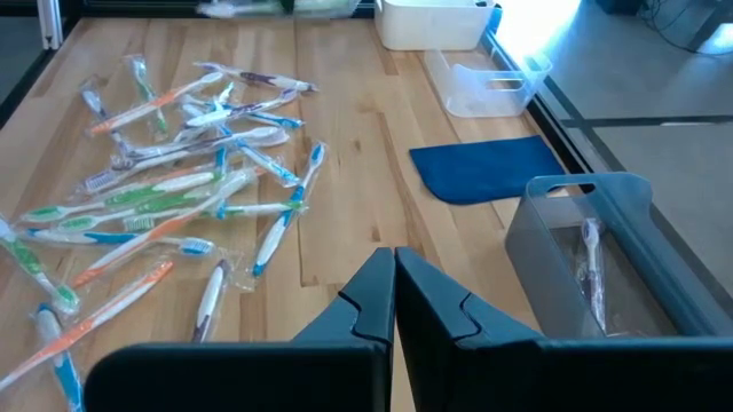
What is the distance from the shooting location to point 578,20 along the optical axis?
2.817m

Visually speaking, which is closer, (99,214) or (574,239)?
(99,214)

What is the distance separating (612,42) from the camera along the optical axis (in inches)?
102.91

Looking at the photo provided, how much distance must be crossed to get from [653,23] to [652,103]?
3.755 ft

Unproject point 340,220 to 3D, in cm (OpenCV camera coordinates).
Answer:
(-2.6, 2.0, 41.5)

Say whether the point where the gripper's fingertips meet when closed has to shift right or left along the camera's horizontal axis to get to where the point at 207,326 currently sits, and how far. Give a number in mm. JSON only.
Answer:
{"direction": "left", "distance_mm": 147}

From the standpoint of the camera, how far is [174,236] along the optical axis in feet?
1.240

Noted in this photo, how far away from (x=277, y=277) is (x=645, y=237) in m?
0.371

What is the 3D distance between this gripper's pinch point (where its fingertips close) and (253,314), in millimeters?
269

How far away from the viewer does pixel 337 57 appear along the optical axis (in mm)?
632

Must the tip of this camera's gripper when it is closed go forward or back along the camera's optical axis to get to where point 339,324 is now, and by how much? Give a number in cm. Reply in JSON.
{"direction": "back", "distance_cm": 4.6}

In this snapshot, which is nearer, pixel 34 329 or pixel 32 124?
pixel 34 329

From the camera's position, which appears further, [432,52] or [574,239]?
[432,52]

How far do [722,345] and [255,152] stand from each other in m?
0.442

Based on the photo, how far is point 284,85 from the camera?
55.9cm

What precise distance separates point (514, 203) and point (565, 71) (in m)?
2.305

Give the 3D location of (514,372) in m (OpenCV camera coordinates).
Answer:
(0.018, 0.020, 0.043)

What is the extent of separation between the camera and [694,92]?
2.262 meters

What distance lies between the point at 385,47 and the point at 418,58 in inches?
2.58

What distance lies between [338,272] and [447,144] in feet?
0.807

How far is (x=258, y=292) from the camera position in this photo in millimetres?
352

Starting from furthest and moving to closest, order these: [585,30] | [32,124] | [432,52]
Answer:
[585,30] → [432,52] → [32,124]

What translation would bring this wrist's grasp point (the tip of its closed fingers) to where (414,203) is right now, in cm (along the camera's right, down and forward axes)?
(4.8, -1.8, 33.0)

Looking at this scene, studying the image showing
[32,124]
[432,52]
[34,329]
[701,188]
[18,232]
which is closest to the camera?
[34,329]

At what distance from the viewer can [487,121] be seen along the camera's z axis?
1.798 ft

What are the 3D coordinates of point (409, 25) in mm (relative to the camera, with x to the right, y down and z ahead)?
(76, -296, 622)

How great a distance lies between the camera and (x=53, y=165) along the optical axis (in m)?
0.430
